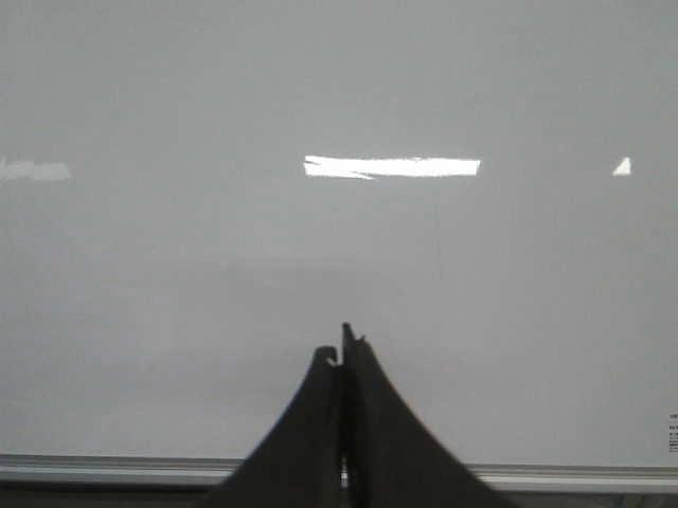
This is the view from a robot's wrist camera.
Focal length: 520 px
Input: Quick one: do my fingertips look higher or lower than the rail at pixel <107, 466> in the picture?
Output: higher
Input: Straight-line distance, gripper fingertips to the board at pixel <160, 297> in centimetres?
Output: 27.8 cm
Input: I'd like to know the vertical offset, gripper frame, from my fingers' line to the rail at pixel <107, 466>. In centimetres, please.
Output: 21.0 cm down
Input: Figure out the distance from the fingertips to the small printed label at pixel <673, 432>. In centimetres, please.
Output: 35.6 cm
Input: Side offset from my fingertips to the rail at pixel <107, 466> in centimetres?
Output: 16.6 cm to the left
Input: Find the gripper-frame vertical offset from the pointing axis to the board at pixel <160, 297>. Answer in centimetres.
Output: 9.4 cm down
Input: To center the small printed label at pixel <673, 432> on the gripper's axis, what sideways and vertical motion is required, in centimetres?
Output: 23.1 cm to the right, 18.2 cm down
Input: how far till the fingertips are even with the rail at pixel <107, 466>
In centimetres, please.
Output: 19.5 cm
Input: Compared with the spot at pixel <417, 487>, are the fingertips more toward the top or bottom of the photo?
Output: top
